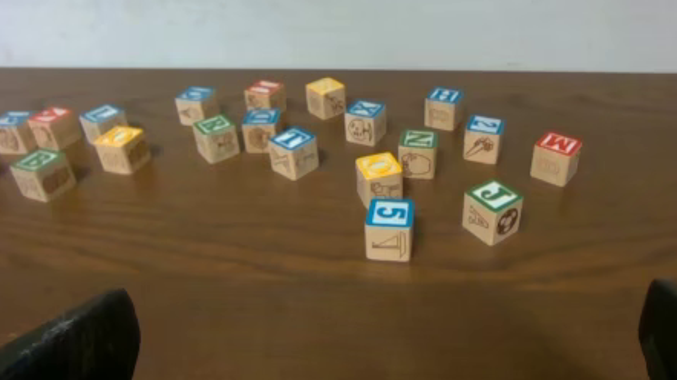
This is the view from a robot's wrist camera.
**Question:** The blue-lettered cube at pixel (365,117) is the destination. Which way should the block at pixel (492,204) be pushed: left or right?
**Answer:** left

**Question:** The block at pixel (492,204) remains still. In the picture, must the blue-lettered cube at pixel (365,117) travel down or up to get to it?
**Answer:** down

